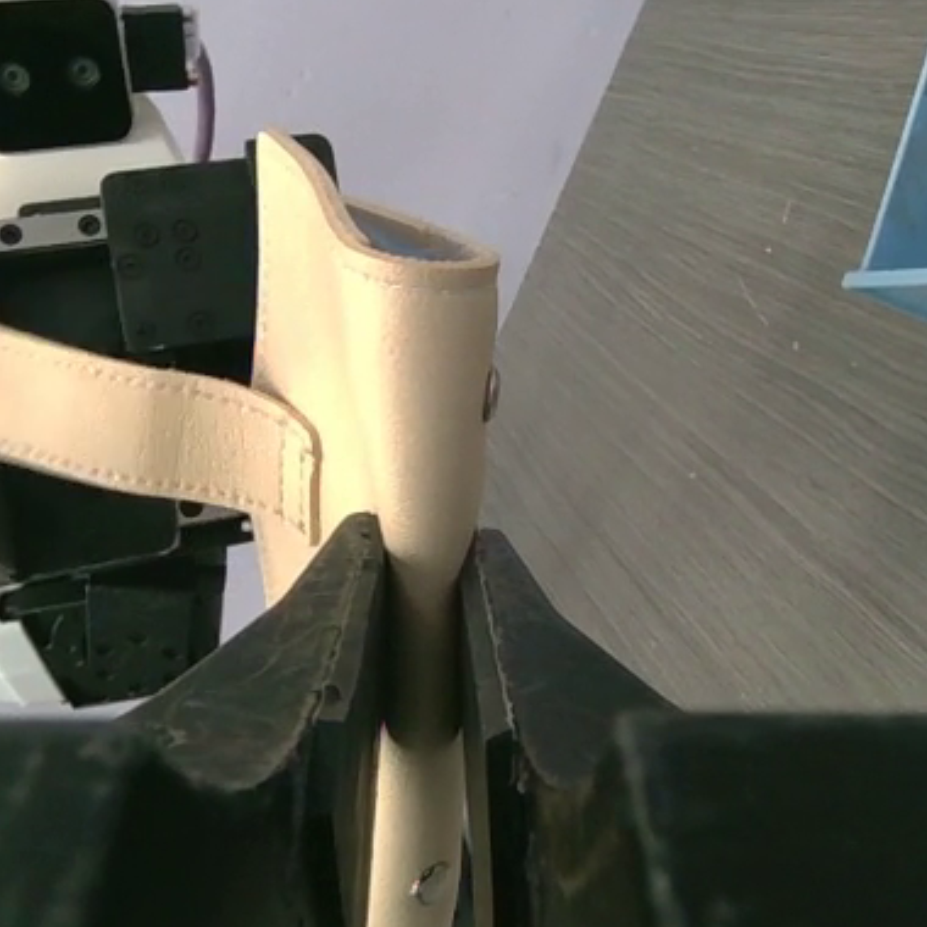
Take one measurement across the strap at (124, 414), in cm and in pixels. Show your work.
Real size ~ 2.2 cm
Opposite edges: (105, 487), (137, 366)
Size in pixels = sqrt((137 - 105)**2 + (487 - 366)**2) = 125 px
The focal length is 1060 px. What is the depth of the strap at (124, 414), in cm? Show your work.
Depth = focal length * real size / size in pixels = 1060 * 2.2 / 125 = 18.7 cm
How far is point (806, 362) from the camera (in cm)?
40.9
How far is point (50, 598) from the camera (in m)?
0.36
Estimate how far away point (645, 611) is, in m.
0.46
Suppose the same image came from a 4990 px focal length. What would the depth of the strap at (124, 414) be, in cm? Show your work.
Depth = focal length * real size / size in pixels = 4990 * 2.2 / 125 = 87.8 cm
